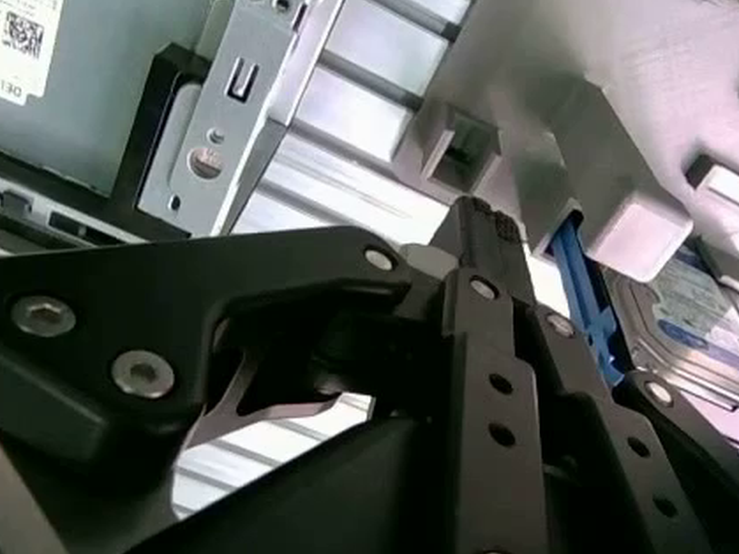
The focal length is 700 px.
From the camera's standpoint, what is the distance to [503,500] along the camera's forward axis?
0.07 meters

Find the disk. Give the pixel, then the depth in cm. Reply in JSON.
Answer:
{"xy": [709, 332], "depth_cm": 28.9}

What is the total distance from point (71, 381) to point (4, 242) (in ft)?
0.56

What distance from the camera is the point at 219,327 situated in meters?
0.09

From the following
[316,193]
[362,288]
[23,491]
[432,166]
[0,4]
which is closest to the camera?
[23,491]

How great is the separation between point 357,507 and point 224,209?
147 mm

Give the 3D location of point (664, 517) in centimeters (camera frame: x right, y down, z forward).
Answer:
(3.5, 2.8, 7.9)

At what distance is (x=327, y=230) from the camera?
0.385ft

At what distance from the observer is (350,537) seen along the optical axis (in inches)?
2.79

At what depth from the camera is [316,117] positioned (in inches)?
14.50

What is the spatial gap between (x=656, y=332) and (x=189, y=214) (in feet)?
0.59

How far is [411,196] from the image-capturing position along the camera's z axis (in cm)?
38.7

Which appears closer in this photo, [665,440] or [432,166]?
[665,440]

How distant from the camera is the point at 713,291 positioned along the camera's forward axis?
33.1 cm

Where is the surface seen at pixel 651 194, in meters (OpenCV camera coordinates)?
(0.093, -0.027, 0.222)

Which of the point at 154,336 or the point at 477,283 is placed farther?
the point at 477,283

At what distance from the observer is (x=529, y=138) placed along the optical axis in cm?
35.7

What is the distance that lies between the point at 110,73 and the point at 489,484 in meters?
0.17
